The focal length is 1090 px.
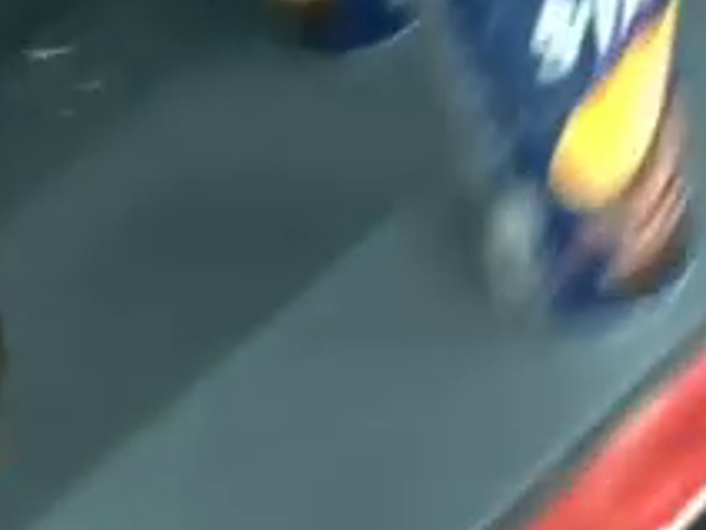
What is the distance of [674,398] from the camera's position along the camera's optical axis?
331 millimetres

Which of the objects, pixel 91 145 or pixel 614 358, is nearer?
pixel 614 358

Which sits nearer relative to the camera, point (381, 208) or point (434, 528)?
point (434, 528)

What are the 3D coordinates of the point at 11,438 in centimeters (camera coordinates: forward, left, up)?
(38.2, 12.2, -6.2)

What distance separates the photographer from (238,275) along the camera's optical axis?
40.3cm

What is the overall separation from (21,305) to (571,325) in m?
0.211

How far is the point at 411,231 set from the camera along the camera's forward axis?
0.395 m

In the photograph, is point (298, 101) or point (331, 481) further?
point (298, 101)

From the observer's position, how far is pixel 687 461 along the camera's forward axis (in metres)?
0.337

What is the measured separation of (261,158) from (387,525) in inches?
6.97

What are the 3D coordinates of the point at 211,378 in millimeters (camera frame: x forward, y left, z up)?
(375, 49, -40)

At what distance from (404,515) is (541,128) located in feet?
0.395

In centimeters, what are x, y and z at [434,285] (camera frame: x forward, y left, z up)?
(37.7, -2.8, -0.8)

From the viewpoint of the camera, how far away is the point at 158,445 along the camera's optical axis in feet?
1.188

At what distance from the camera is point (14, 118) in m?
0.490

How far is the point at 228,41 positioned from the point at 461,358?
212 millimetres

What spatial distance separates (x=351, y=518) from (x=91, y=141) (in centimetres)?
22.8

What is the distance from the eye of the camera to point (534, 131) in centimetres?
28.1

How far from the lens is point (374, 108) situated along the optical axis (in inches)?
17.52

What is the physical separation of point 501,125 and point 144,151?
0.715 feet

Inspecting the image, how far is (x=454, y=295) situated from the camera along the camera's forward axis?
1.220ft
